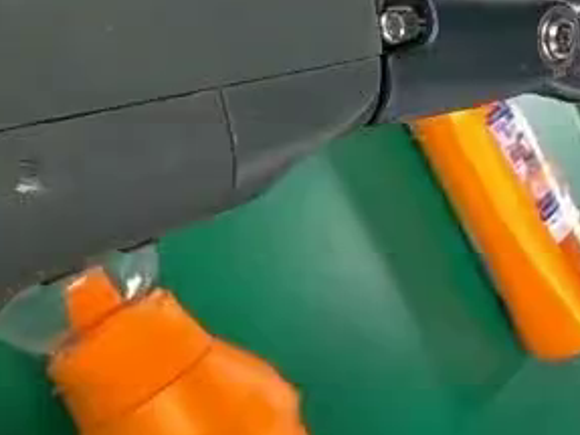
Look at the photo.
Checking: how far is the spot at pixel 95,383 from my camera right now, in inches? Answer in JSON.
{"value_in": 11.9}
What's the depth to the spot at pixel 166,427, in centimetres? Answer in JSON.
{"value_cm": 30.1}
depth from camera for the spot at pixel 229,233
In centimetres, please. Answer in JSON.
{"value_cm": 44.3}
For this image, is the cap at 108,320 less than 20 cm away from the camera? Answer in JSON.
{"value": false}
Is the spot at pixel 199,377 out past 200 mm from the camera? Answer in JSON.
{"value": true}
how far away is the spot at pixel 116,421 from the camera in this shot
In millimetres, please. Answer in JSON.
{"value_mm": 303}
